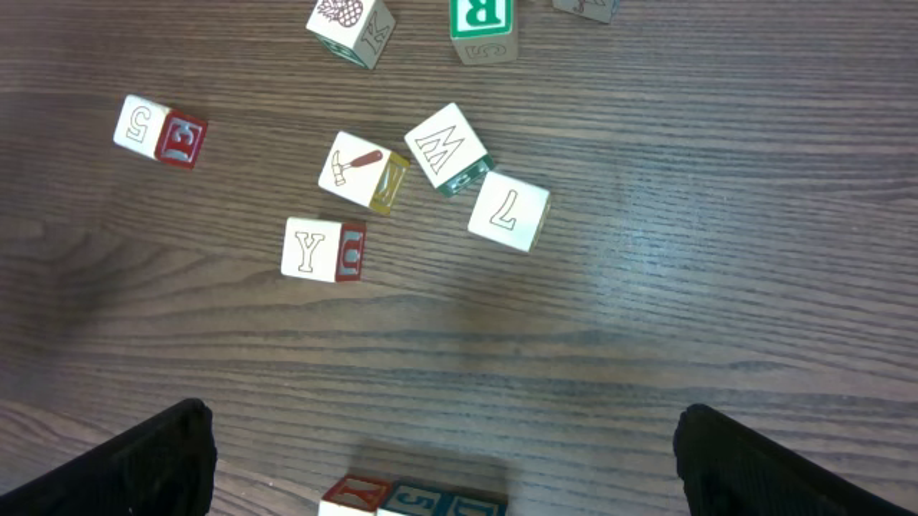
<question>As seen in the frame, should the red-lettered cube located at (359, 495) be carried up or down to reach the pale wooden cube located at (352, 23)?</question>
<answer>up</answer>
<question>Which sideways direction is toward the red-lettered cube located at (359, 495) for the gripper, left or right?</question>
<answer>left</answer>
<question>which way should the gripper go, right or left, to line up with the pale wooden cube located at (352, 23)?</question>
<answer>left</answer>
